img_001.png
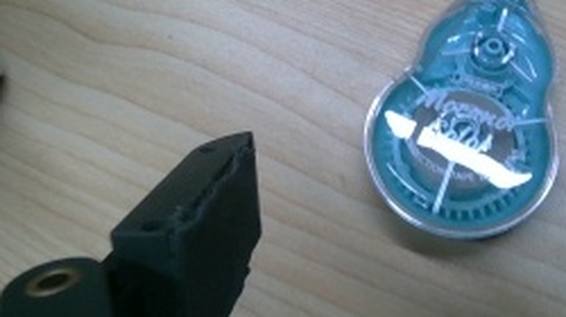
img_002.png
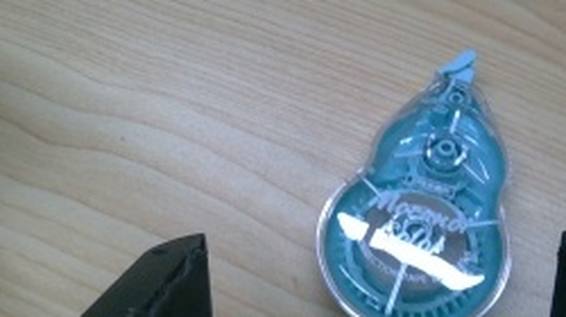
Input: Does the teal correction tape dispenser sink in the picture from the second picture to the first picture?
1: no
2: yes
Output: 1
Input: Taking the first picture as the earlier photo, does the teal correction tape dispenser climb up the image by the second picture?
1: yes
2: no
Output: 2
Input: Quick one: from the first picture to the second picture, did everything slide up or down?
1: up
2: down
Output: 2
